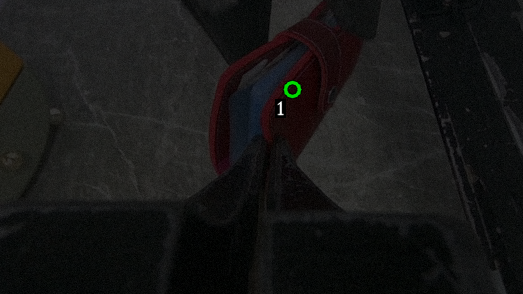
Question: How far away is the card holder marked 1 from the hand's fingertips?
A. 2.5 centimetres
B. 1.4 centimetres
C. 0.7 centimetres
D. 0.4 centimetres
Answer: A. 2.5 centimetres

